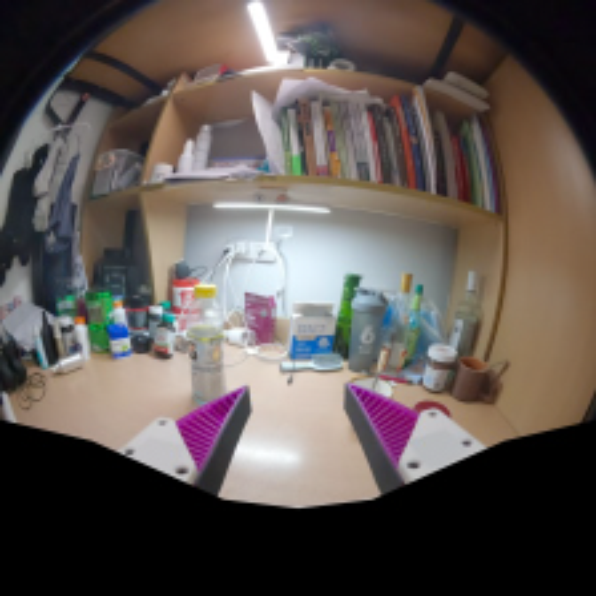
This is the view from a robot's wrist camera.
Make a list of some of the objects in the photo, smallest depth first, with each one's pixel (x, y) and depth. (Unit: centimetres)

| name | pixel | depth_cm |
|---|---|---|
| clear plastic bottle | [206, 333] | 36.6 |
| book | [440, 123] | 39.1 |
| brown mug | [474, 379] | 40.9 |
| book | [392, 118] | 43.3 |
| book | [307, 129] | 46.4 |
| book | [323, 168] | 47.7 |
| white bottle | [184, 163] | 50.7 |
| clear glass bottle | [464, 333] | 52.9 |
| gray shaker bottle | [368, 307] | 56.8 |
| white bottle | [206, 139] | 57.3 |
| blue and white box | [312, 331] | 65.1 |
| green glass bottle | [349, 283] | 66.8 |

